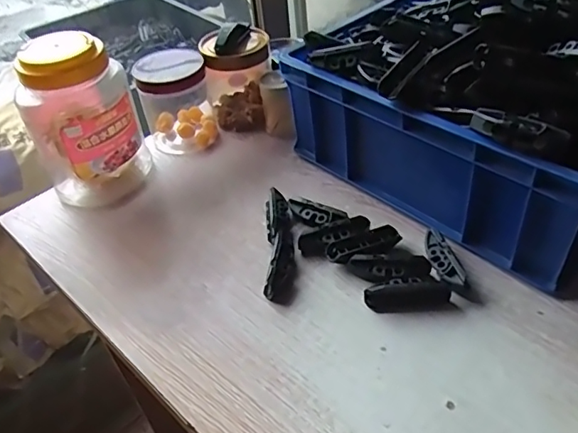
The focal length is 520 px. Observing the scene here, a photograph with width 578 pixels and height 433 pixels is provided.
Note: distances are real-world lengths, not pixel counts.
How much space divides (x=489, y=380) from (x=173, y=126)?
1.565 feet

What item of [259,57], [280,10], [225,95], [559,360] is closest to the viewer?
[559,360]

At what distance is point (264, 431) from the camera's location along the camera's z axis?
14.95 inches

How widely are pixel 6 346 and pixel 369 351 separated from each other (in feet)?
3.647

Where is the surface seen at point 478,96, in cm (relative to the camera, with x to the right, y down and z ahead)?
(15.1, -9.6, 41.7)

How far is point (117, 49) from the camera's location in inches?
59.72

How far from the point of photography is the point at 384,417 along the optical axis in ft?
1.244

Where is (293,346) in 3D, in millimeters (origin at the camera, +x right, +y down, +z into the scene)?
(4, 108, 431)

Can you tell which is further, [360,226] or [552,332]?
[360,226]

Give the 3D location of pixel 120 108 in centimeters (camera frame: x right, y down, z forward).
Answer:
(-17.8, -11.4, 54.9)

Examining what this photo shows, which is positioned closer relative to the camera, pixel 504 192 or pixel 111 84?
pixel 504 192

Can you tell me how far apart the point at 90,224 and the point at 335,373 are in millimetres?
310

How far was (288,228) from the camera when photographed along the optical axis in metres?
0.520

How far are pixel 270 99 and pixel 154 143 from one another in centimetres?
16.5

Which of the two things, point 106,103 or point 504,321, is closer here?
point 504,321

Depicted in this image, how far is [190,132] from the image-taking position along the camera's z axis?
2.184ft

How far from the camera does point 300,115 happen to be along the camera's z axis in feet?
1.929

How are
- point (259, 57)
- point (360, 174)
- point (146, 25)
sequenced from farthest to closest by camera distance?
1. point (146, 25)
2. point (259, 57)
3. point (360, 174)

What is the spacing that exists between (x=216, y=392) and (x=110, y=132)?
0.980 feet

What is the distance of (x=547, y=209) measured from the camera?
0.396m

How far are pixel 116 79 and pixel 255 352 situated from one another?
32.3cm

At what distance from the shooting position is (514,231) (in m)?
0.430

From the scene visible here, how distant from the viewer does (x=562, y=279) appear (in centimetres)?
43.3
